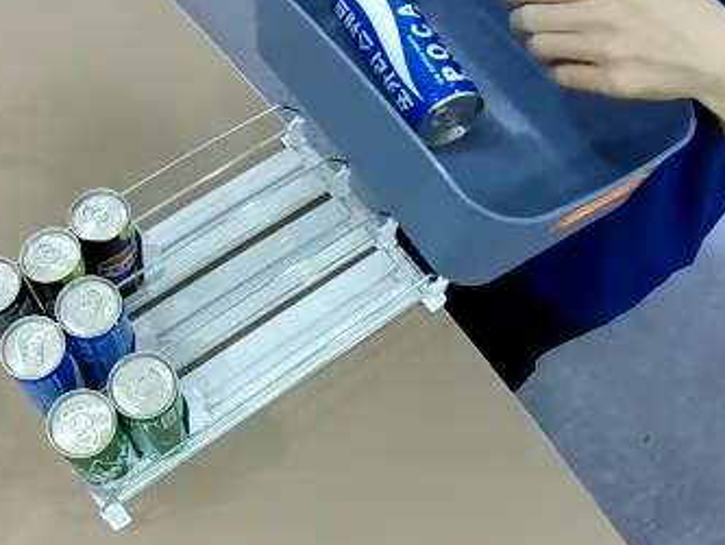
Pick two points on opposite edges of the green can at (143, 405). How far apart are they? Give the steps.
Physical size ≈ 4.6 cm
Endpoints: (122, 416), (179, 388)
Size in pixels = √((179 - 122)² + (416 - 388)²) = 64 px
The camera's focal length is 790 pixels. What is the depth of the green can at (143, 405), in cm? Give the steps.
Depth = focal length · physical size / size in pixels = 790 · 4.6 / 64 = 56.8 cm
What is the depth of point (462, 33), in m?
0.621
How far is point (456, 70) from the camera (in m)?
0.540
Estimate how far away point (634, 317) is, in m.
1.756
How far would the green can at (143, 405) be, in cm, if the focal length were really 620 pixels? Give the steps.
Depth = focal length · physical size / size in pixels = 620 · 4.6 / 64 = 44.6 cm
